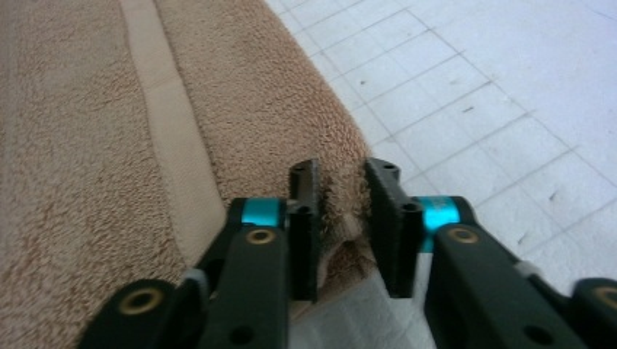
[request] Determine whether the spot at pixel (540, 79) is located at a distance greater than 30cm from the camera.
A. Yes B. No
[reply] B
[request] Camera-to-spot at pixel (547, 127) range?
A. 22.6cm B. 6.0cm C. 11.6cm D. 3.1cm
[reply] C
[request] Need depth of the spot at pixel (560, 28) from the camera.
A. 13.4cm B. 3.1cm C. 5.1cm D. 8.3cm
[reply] A
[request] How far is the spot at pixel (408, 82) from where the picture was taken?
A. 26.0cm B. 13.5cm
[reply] B
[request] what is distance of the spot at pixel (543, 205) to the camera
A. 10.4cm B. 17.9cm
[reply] A
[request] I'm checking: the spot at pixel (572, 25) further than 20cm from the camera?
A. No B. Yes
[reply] A
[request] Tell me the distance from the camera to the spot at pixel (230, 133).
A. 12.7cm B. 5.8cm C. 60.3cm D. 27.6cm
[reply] A
